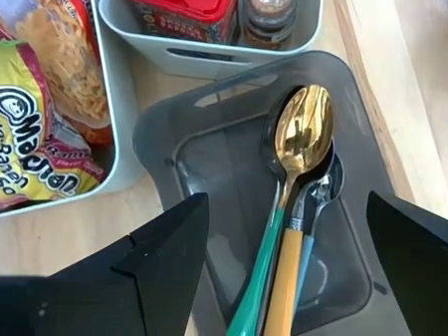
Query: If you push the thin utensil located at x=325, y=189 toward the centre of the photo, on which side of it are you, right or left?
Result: right
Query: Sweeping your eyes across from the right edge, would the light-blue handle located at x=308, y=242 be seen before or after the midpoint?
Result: before
